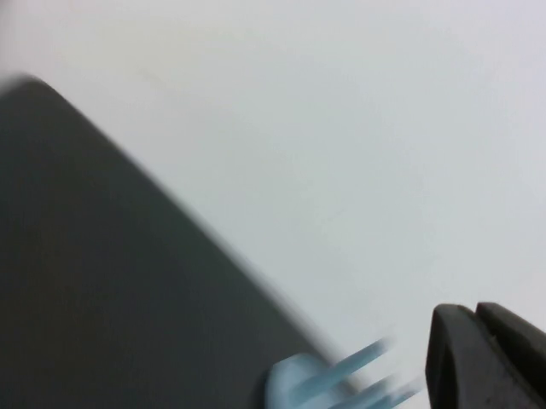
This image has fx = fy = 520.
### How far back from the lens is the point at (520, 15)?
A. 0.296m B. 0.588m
B. 0.588m

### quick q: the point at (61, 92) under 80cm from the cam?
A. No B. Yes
B. Yes

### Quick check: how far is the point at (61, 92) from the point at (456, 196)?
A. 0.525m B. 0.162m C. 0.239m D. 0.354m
A. 0.525m

